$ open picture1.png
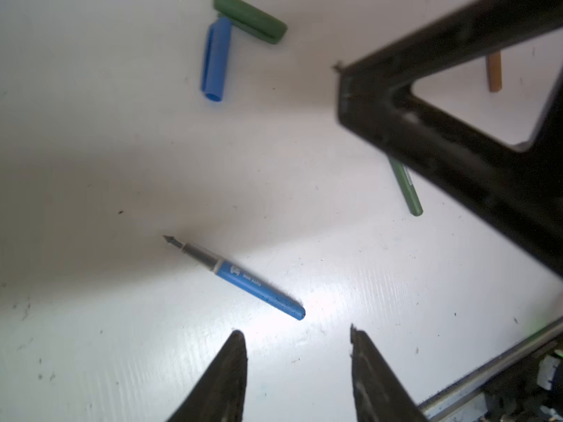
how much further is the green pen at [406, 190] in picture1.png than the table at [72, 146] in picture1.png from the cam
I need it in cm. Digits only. 4.7
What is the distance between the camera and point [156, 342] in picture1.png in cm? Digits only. 18.0
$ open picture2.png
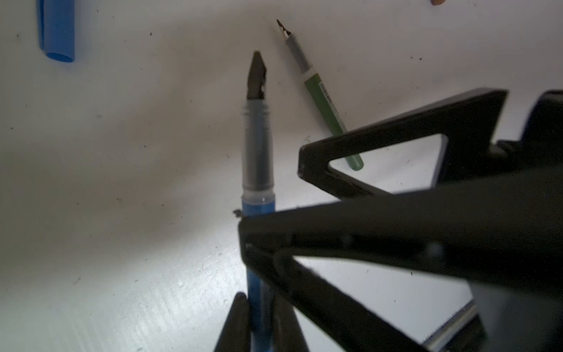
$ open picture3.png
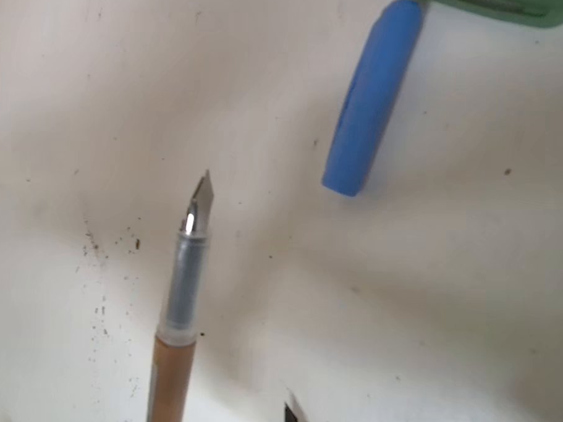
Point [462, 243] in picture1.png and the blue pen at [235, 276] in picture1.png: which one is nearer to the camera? blue pen at [235, 276] in picture1.png
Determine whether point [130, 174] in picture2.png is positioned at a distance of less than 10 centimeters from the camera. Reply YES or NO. NO
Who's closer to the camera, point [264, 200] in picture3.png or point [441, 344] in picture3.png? point [441, 344] in picture3.png
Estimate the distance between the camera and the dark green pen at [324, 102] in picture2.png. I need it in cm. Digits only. 18.2
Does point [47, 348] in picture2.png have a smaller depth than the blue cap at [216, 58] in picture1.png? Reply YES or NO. YES
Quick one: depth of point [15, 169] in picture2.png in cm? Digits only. 11.8
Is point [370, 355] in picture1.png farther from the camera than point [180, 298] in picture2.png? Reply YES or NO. NO
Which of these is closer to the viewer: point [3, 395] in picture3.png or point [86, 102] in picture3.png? point [86, 102] in picture3.png
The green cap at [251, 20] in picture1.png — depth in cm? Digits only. 18.8
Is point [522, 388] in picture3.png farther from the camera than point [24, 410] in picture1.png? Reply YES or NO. NO
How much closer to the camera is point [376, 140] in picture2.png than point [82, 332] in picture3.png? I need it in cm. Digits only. 19.3
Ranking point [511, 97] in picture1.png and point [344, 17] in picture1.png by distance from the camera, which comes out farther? point [511, 97] in picture1.png
